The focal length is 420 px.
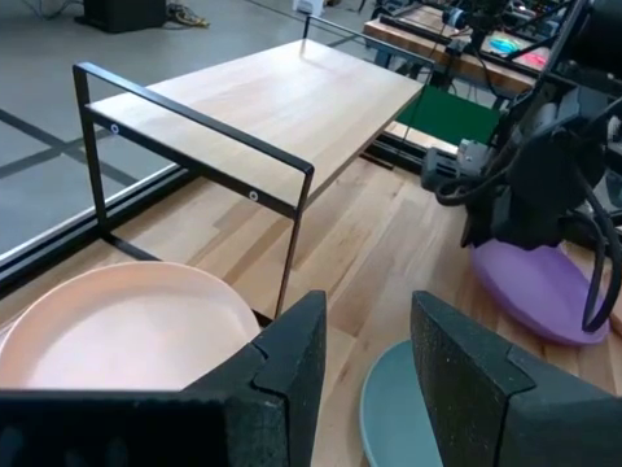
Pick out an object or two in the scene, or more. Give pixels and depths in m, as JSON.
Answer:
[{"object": "pale pink plate", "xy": [127, 330], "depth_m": 0.363}]

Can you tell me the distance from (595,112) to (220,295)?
1.106ft

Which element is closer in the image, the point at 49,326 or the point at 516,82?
the point at 49,326

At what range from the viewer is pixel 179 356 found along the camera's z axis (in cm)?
35.3

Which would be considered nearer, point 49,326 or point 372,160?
point 49,326

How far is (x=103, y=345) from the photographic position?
348 millimetres

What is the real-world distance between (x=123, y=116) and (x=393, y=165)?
0.471 meters

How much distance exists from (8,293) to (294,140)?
27.6 cm

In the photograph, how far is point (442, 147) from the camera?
0.805m

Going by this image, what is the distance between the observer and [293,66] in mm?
532

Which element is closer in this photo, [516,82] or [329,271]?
[329,271]

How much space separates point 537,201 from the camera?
0.315 metres

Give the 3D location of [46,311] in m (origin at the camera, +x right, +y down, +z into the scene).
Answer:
(-0.211, 0.063, 0.345)

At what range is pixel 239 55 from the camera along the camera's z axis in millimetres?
3551

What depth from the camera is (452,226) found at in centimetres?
60.2

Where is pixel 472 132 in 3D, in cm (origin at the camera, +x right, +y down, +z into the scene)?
(62.1, -38.6, 157.9)

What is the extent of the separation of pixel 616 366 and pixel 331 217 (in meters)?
0.376

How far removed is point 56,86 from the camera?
2.471 metres
